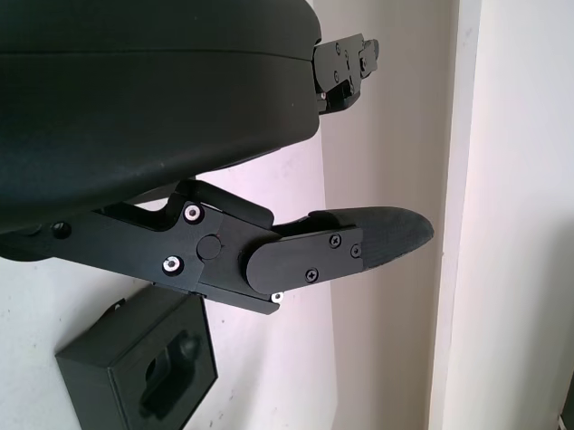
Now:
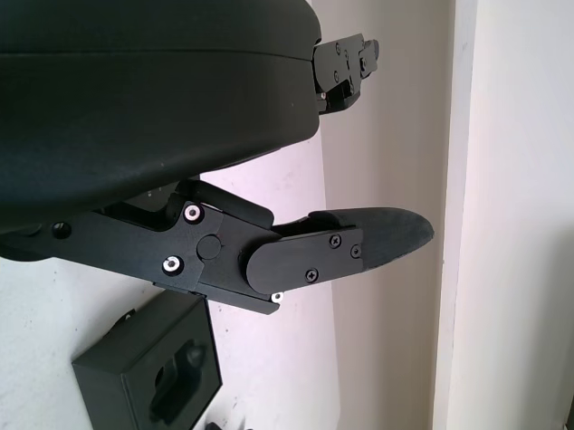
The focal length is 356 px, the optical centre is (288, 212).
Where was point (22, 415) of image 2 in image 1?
out of view
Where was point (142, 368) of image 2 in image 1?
[131, 361]
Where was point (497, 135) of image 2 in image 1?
[499, 125]
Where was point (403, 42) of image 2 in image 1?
[404, 28]
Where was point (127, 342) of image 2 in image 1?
[115, 334]
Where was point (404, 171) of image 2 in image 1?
[403, 162]
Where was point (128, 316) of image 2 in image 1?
[117, 306]
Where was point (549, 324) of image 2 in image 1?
[547, 318]
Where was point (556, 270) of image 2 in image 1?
[555, 263]
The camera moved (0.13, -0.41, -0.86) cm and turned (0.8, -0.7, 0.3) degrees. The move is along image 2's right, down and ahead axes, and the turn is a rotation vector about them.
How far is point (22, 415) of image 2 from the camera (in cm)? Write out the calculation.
Same point in image 1: out of view, so can't triangulate
Depth ≈ 12.4 cm
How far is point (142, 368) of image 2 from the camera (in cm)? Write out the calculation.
Same point in image 1: (131, 361)
Lens distortion: small
Without the rotation = (131, 361) rotated by (-0.8, 0.7, -0.3) degrees = (136, 367)
Disparity in x = 136 - 142 = -6 px, too small to triangulate
Depth ≈ 13.9 cm
